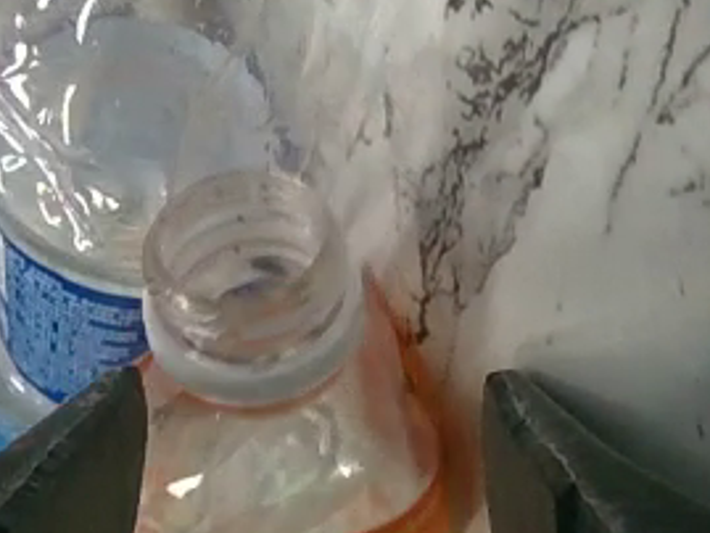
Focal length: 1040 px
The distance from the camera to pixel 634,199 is 116 millimetres.
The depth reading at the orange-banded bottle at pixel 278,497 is 147 millimetres.
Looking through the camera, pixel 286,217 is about 145 millimetres away.
